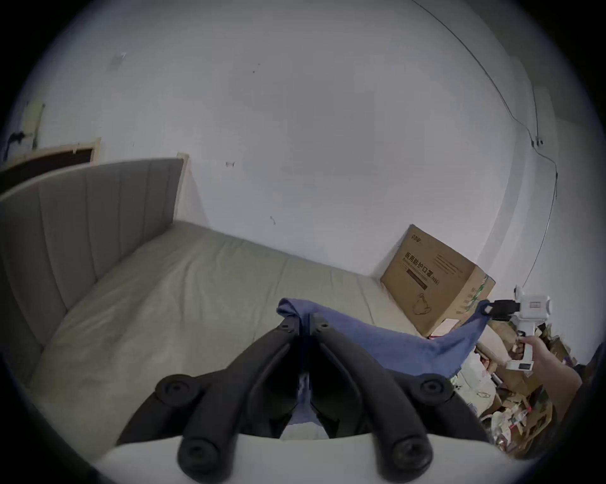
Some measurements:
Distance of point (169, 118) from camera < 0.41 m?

no

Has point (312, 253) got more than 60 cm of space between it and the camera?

yes

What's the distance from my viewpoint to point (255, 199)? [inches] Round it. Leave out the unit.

38

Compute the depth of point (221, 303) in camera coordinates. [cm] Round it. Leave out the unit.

54

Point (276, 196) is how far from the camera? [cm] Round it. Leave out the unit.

97

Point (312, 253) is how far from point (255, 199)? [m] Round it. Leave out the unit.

0.48

